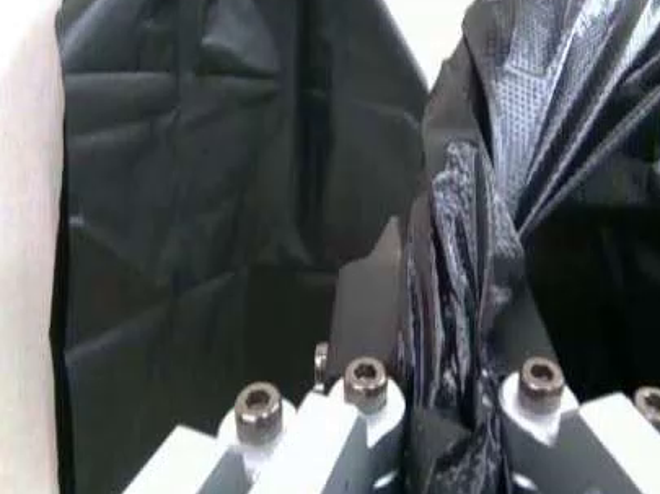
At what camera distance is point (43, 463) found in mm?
403

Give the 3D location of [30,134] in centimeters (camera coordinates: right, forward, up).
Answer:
(-18.7, 34.6, 5.3)

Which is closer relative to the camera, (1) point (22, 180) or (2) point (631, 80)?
(2) point (631, 80)

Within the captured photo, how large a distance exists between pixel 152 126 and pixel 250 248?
0.129 meters

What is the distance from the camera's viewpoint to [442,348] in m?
0.099

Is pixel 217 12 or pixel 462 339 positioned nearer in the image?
pixel 462 339

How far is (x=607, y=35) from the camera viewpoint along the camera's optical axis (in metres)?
0.118

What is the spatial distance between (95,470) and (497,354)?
345mm

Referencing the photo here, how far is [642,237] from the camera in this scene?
5.10 inches

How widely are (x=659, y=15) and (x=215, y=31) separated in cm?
30.1

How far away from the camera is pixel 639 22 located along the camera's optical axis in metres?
0.116

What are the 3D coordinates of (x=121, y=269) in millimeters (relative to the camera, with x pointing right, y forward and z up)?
(-135, 357, -11)

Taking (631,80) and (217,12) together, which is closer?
(631,80)

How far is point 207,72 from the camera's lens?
0.371 m

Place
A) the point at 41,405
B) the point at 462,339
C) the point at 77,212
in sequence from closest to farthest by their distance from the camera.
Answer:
the point at 462,339, the point at 77,212, the point at 41,405

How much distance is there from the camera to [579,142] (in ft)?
0.379

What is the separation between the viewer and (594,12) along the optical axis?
0.118 m

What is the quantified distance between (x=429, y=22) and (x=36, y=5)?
0.326 m

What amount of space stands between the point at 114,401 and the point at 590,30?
1.145 feet

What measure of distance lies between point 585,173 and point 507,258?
0.107ft

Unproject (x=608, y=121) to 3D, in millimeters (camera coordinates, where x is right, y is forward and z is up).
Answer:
(65, 117, 22)

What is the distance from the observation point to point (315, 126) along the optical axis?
431mm

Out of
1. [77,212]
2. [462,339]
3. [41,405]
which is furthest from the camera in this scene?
[41,405]
